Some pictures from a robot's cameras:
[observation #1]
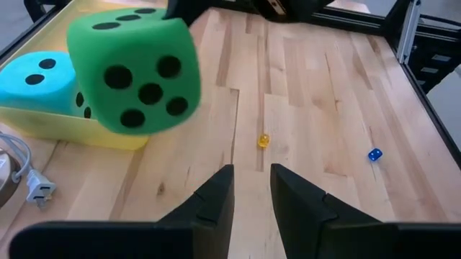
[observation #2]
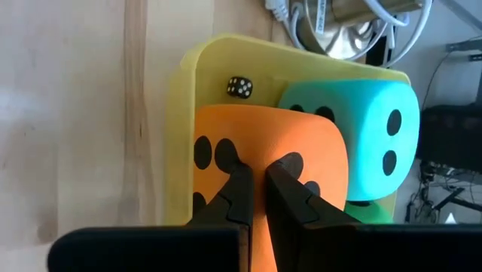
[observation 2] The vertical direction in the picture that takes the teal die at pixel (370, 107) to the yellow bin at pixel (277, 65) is up.
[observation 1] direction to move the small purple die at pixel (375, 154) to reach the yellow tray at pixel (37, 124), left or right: left
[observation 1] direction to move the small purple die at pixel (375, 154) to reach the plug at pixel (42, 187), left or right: left
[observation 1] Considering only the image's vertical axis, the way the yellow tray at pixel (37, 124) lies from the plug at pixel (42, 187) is up.
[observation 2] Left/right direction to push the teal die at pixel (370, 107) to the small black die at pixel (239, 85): left.
